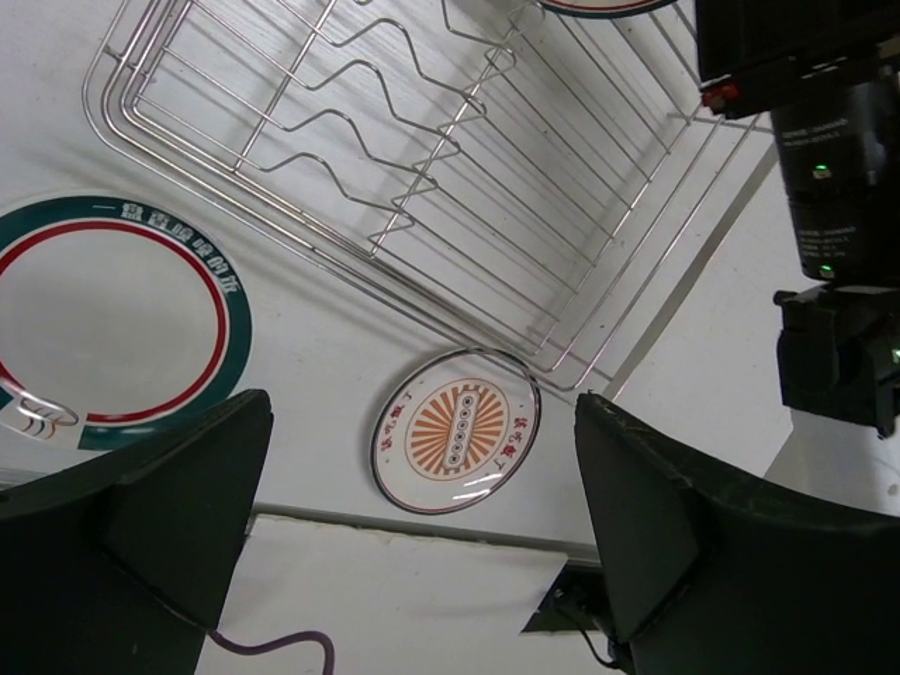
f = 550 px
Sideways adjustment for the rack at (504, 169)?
Best guess: 2.2 inches to the right.
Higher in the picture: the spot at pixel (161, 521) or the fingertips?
In the picture, the fingertips appear higher than the spot at pixel (161, 521).
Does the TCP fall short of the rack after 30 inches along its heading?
nope
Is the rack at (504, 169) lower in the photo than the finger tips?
Nope.
